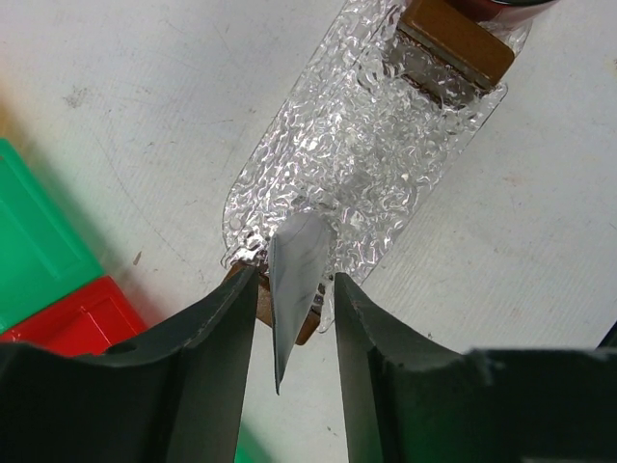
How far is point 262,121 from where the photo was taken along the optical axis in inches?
10.91

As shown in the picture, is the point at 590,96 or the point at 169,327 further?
the point at 590,96

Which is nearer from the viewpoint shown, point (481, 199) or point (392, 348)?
point (392, 348)

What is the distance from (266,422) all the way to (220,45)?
0.975 ft

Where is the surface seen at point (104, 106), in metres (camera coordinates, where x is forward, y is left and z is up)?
(0.283, 0.152, 0.097)

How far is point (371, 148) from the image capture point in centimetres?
27.1

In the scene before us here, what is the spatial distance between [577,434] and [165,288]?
0.306 metres

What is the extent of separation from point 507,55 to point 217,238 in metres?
0.220

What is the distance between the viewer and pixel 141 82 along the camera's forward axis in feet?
0.914

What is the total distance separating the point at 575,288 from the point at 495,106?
14.9 cm

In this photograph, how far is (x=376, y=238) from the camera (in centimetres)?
28.3

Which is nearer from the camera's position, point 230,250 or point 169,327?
point 169,327

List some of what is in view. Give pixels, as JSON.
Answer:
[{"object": "clear tray", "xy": [386, 125]}, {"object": "silver-grey toothpaste", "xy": [299, 253]}]

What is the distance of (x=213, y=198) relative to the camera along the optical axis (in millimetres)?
289

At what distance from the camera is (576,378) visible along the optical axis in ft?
0.103

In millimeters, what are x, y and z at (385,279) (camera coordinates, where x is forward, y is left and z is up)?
(289, -60, -33)

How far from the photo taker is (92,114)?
285mm

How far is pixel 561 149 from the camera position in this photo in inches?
10.45
